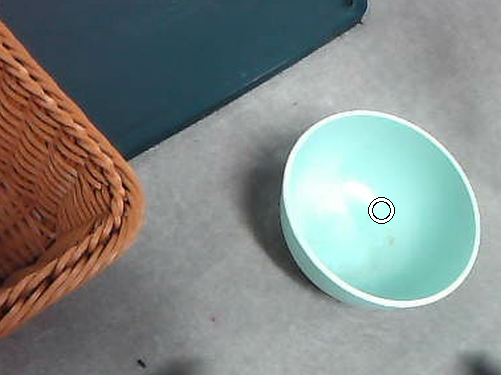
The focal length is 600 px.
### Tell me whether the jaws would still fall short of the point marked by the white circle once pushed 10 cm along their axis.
Yes.

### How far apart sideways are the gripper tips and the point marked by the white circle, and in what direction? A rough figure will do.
Right by 3 cm.

